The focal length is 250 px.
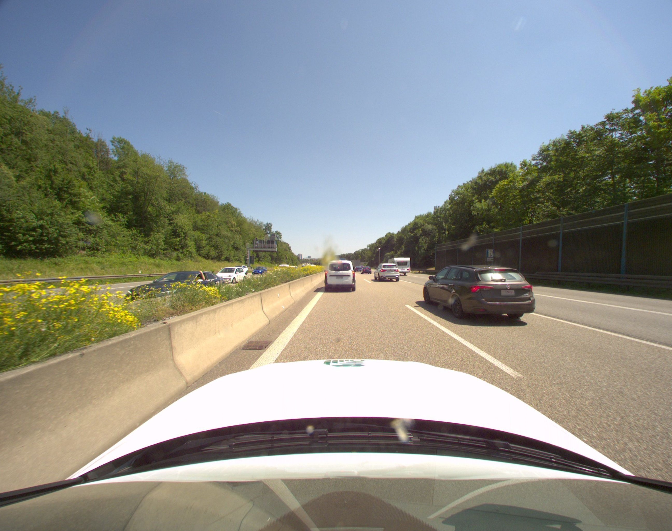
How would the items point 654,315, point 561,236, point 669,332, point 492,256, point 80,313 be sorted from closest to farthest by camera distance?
point 80,313 < point 669,332 < point 654,315 < point 561,236 < point 492,256

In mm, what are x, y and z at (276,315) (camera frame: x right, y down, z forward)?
(-1877, 1484, 7389)

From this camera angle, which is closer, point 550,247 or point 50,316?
point 50,316

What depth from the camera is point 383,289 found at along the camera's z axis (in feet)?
50.2

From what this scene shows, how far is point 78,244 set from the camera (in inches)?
1070

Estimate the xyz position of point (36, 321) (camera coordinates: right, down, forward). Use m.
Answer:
(-2.30, 0.43, 1.90)

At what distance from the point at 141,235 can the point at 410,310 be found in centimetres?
5456

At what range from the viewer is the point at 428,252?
64711 mm

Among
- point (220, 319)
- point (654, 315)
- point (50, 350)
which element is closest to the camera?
point (50, 350)

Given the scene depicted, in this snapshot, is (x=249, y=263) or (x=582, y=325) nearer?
(x=582, y=325)

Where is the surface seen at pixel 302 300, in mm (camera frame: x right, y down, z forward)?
(-1658, 1555, 10919)

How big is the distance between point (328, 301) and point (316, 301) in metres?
0.49

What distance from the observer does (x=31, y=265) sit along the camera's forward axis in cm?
2184

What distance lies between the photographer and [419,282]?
71.2 ft

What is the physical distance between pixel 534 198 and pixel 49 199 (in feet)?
156

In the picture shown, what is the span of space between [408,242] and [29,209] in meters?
73.9

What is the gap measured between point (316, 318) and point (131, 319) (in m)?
4.98

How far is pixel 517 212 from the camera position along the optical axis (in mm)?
26437

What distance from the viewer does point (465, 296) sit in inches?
256

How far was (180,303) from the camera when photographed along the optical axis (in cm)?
482

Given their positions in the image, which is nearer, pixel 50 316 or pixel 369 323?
pixel 50 316

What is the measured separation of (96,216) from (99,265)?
1065cm

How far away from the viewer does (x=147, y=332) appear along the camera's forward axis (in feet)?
9.23
